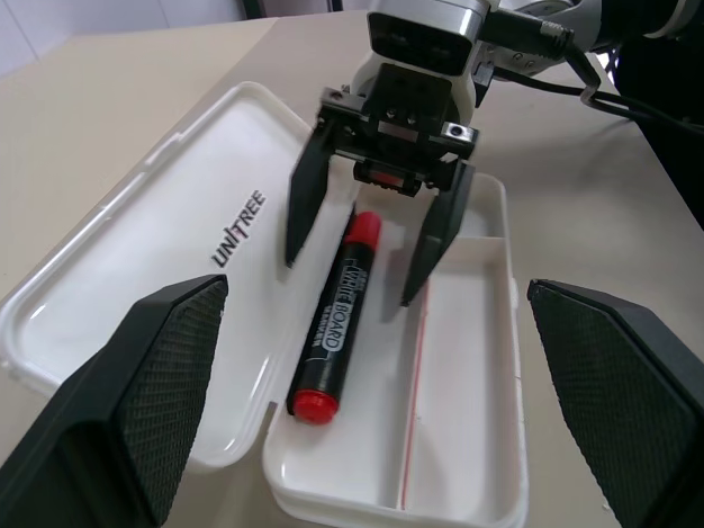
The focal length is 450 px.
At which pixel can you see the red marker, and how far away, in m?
[333,318], 0.208 m

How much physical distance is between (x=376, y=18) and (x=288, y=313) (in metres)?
0.129

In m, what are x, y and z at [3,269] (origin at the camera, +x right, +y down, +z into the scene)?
(-0.228, 0.004, 0.285)

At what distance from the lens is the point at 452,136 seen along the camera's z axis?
19.5 cm

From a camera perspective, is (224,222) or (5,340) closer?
(5,340)

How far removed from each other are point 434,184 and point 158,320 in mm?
167

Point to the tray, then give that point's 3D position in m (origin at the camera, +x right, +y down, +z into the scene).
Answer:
(461,443), at (0.044, 0.072, 0.176)

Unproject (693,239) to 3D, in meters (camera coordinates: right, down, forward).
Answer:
(0.195, -0.014, 0.251)

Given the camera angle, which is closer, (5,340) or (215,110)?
(5,340)

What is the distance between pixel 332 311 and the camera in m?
0.211

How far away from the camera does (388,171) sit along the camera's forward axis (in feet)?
0.713

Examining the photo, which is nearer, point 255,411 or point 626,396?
point 626,396

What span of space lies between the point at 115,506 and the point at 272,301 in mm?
146

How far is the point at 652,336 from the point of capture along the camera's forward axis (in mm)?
68

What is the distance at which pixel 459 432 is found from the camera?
179 mm

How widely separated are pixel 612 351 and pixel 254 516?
145mm

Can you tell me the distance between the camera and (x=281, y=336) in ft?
0.660

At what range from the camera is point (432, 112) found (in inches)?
7.61

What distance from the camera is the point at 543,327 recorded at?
0.094 metres
